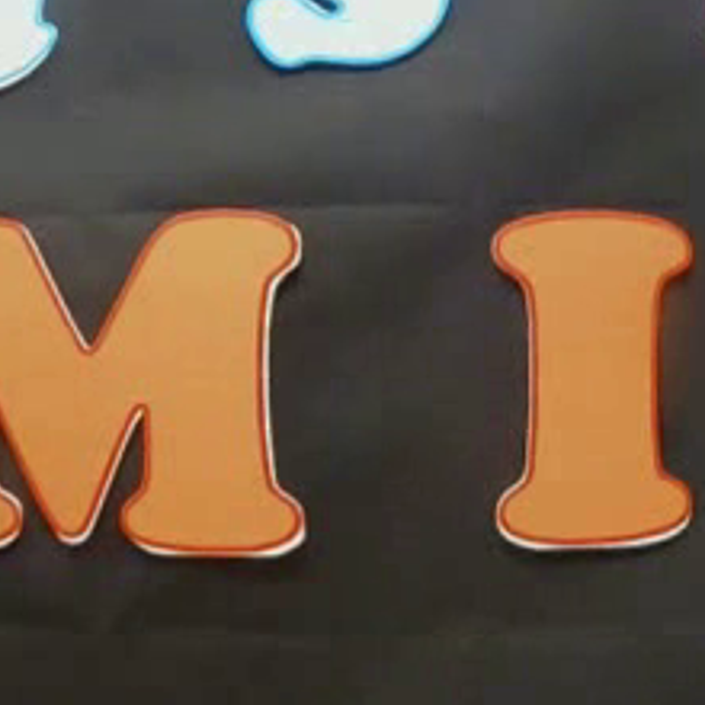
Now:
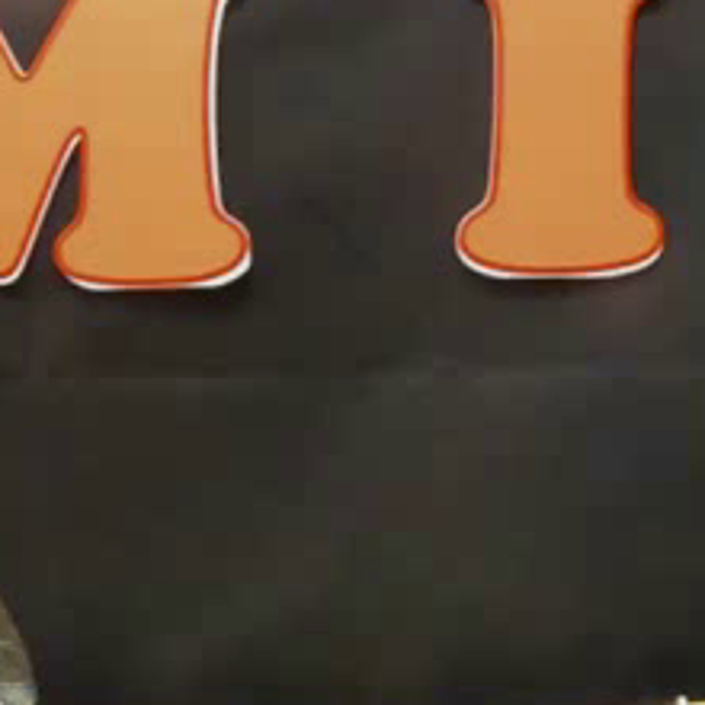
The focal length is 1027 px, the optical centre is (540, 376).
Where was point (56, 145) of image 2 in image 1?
[119, 418]
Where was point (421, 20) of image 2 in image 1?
[459, 301]
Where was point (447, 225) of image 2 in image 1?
[487, 501]
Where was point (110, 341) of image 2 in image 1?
[173, 597]
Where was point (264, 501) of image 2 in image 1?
out of view
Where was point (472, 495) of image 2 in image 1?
out of view
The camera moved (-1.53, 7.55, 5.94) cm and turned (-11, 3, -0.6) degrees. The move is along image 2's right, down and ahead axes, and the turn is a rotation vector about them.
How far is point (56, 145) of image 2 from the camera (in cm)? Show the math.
Same point in image 1: (119, 418)
Lens distortion: too large to triangulate
Depth ≈ 66.9 cm
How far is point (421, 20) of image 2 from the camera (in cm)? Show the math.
Same point in image 1: (459, 301)
Lens distortion: too large to triangulate
Depth ≈ 70.5 cm
